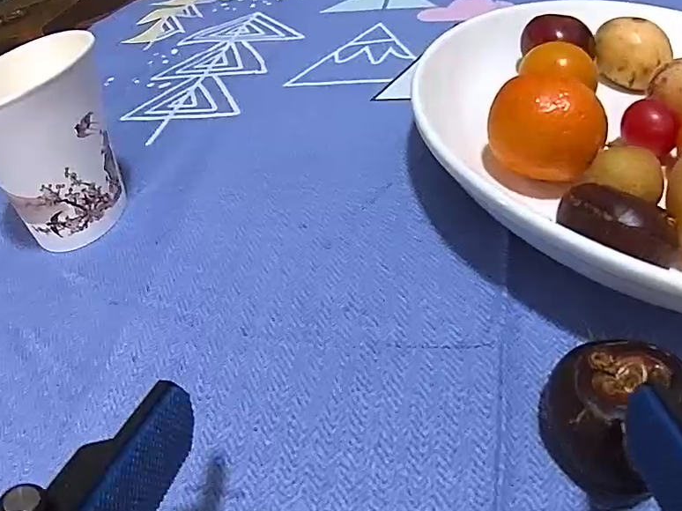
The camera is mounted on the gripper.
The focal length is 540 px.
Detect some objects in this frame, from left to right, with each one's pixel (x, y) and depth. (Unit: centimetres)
1. dark red grape: [544, 28]; 25.9 cm
2. beige round fruit: [626, 168]; 18.3 cm
3. beige round fruit: [629, 50]; 25.7 cm
4. brown chestnut: [629, 224]; 14.8 cm
5. red cherry tomato: [649, 123]; 21.2 cm

